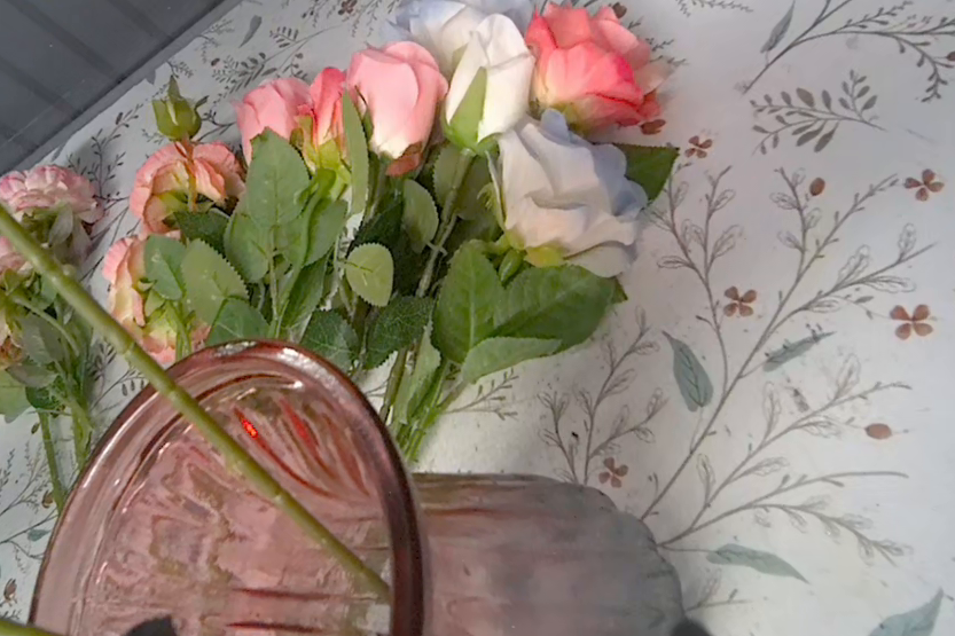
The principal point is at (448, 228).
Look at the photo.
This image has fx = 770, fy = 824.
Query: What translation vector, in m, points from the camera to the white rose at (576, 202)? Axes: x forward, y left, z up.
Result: (0.328, -0.067, 0.009)
